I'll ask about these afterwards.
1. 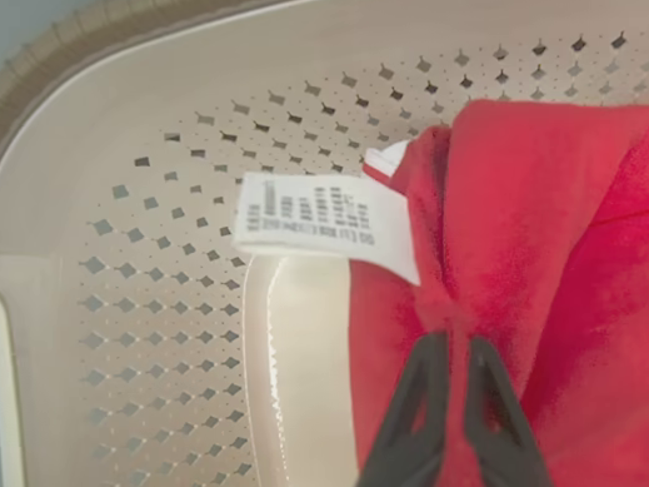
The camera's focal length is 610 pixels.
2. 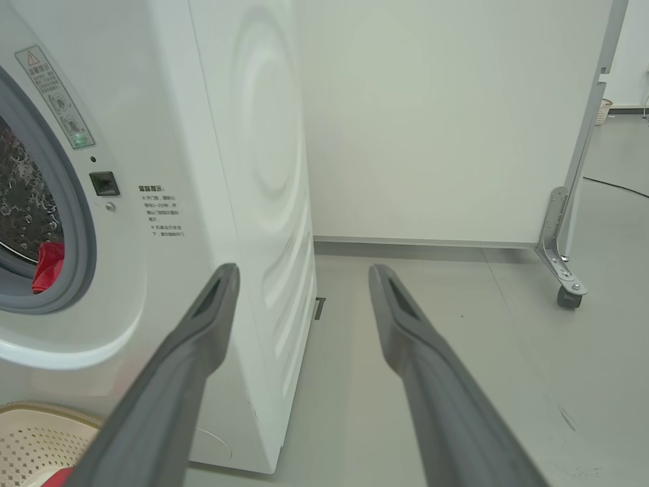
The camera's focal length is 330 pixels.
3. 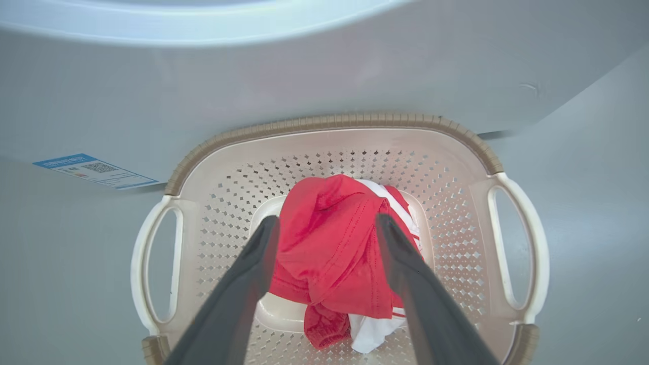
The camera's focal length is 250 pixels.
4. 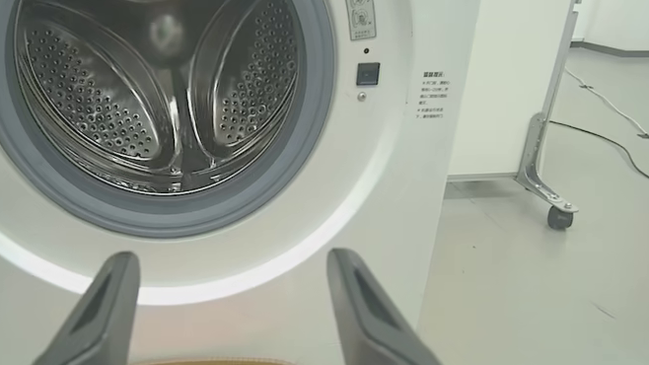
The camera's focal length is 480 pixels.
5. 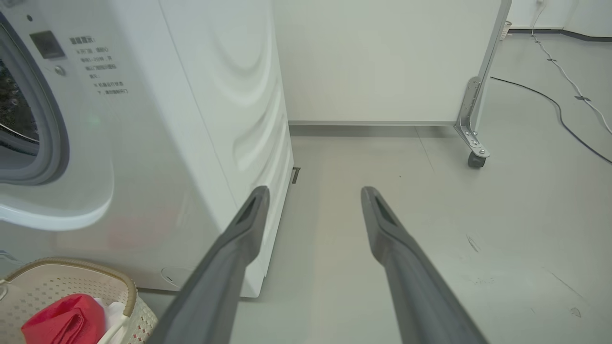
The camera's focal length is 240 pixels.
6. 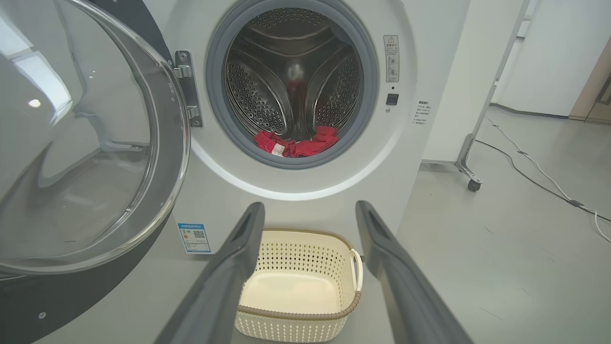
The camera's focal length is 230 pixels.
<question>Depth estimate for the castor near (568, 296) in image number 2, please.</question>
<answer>78 cm</answer>
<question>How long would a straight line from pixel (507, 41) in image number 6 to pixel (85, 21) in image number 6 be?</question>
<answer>133 cm</answer>
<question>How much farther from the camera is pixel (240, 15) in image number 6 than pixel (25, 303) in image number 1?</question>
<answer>18 cm</answer>
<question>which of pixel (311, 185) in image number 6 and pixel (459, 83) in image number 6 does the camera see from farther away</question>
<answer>pixel (459, 83) in image number 6</answer>
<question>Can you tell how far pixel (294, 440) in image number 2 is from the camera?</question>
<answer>54 cm</answer>
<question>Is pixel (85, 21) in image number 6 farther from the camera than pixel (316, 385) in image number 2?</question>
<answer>nope</answer>
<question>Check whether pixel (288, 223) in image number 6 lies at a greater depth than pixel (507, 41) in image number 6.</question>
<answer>nope</answer>
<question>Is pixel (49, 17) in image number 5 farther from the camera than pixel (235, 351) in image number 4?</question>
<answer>nope</answer>
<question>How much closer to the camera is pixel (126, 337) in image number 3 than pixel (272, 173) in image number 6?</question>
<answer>27 cm</answer>
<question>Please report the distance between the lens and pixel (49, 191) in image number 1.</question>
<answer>20 cm</answer>
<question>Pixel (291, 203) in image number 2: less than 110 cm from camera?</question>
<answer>yep</answer>
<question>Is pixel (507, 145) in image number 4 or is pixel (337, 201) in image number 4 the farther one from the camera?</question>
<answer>pixel (507, 145) in image number 4</answer>
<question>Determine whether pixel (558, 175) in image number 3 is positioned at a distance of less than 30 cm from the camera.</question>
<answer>nope</answer>
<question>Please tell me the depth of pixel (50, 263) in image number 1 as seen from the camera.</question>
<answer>20 cm</answer>
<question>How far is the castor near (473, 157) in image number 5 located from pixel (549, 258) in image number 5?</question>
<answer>34 cm</answer>
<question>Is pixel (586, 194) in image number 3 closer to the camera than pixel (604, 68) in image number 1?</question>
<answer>nope</answer>
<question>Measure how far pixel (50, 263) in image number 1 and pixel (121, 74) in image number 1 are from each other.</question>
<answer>6 cm</answer>
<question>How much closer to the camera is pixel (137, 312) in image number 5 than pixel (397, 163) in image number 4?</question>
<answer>16 cm</answer>
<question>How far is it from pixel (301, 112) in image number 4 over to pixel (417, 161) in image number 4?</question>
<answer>13 cm</answer>
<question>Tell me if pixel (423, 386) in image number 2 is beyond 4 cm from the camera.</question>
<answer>yep</answer>
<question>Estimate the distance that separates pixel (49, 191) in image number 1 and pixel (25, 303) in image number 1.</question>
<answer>3 cm</answer>
